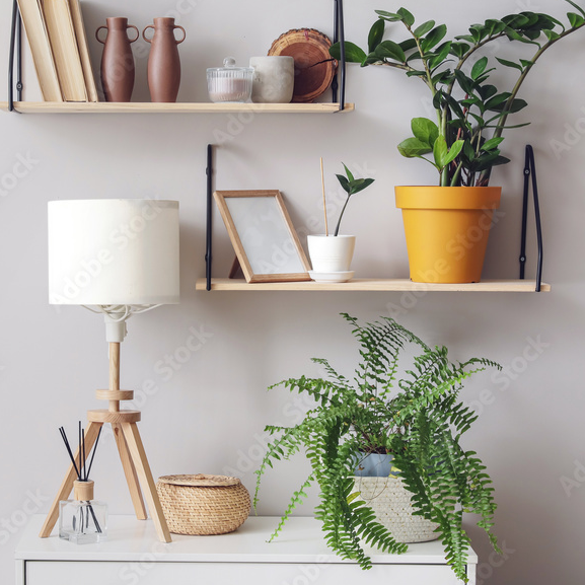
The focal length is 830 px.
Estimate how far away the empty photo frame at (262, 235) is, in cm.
209.6
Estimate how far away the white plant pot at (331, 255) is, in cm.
198.5
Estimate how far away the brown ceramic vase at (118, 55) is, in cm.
202.9
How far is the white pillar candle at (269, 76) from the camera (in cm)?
203.1
